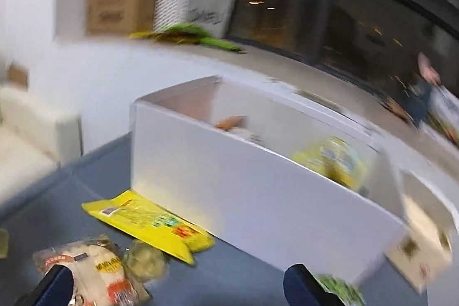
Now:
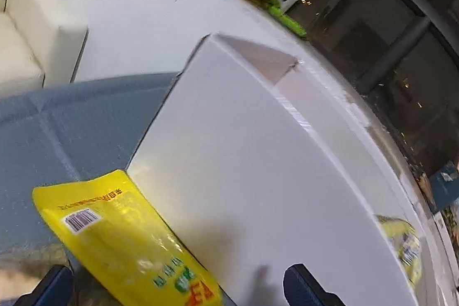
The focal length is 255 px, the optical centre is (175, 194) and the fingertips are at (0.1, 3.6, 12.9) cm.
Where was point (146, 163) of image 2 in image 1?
[143, 183]
